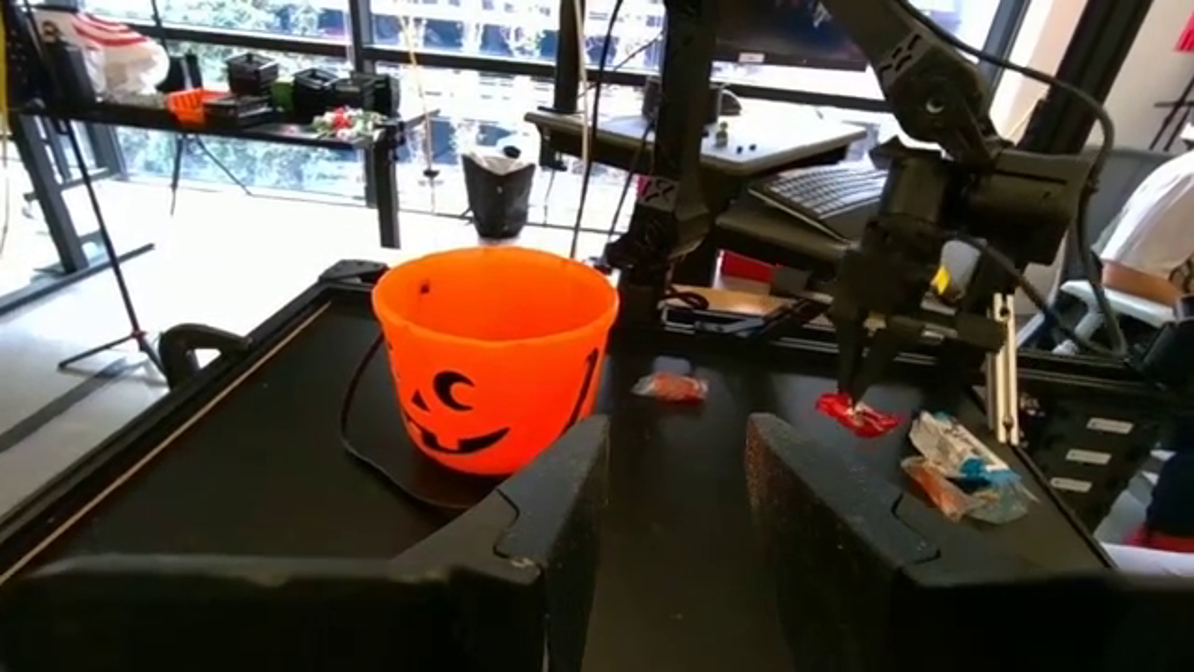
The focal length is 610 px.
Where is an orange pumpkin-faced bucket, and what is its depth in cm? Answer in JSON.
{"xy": [495, 314], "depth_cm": 53.5}
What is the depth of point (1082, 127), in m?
0.53
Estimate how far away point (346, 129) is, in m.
1.83
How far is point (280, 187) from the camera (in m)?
3.50
